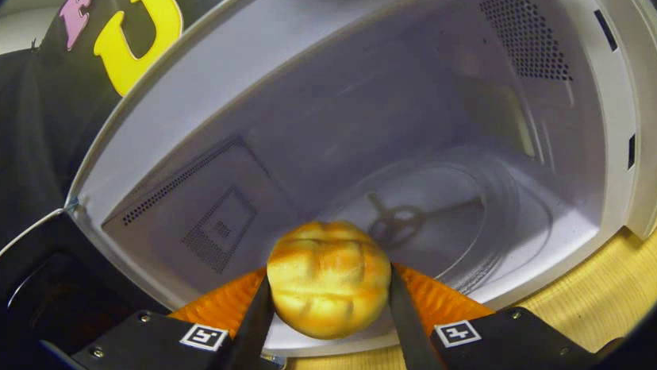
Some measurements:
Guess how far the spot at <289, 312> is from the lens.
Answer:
From the viewpoint of this photo, the spot at <289, 312> is 11.1 cm away.
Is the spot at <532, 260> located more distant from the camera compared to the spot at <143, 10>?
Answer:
no
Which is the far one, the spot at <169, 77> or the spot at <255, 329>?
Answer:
Of the spot at <169, 77> and the spot at <255, 329>, the more remote from the camera is the spot at <255, 329>.
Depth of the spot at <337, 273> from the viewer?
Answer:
The spot at <337, 273> has a depth from the camera of 11.4 cm.
